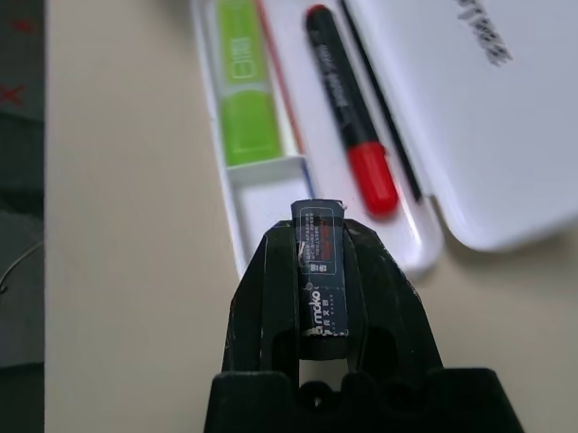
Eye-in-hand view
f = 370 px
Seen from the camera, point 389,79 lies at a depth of 0.192m.
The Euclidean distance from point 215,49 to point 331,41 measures 0.064m.
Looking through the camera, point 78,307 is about 0.152m away.
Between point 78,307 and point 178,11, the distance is 0.172m.
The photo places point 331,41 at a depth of 0.194m.
